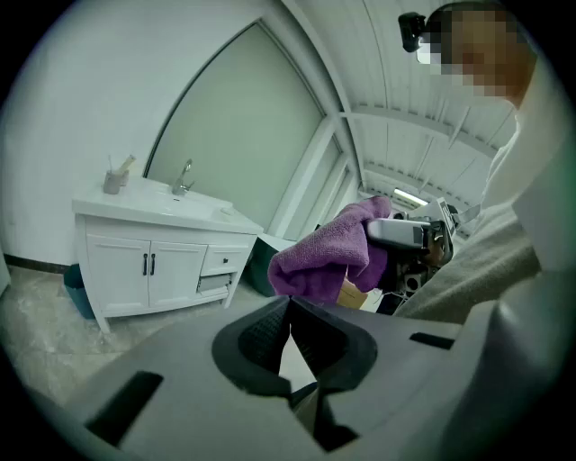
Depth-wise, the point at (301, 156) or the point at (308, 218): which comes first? The point at (301, 156)
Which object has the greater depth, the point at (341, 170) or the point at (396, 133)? The point at (341, 170)
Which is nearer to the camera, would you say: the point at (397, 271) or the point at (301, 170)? The point at (397, 271)
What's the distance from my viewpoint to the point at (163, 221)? 1.4 feet
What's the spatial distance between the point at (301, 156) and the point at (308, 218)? 4.4 feet
